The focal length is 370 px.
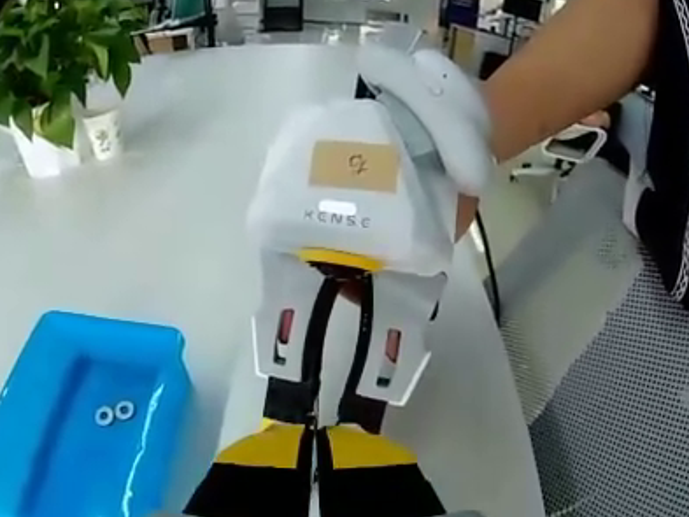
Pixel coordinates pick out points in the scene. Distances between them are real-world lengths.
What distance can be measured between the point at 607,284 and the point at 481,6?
587.4 centimetres

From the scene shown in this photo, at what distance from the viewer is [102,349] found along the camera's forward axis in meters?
0.224

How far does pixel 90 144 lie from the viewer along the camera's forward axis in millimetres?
487

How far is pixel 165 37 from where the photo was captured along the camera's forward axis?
2.333m

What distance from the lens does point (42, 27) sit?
0.277 meters

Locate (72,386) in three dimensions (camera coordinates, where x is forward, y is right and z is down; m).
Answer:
(0.213, -0.204, 0.099)

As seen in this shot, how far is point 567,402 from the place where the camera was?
9.22 inches

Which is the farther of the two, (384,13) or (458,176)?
(384,13)

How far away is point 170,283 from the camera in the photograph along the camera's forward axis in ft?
1.023

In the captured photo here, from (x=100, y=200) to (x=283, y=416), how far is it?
41.1 centimetres

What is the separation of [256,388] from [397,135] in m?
0.202

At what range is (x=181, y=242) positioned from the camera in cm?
35.6

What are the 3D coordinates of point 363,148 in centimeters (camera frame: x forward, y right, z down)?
(10.8, 0.6, -3.3)

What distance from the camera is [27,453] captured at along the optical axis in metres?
0.155

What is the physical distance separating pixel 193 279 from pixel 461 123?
283 mm

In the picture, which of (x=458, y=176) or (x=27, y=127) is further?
(x=27, y=127)

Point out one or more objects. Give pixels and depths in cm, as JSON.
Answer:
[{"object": "blue container", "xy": [34, 451], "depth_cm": 16.2}]

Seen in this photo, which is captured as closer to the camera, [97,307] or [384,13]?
[97,307]
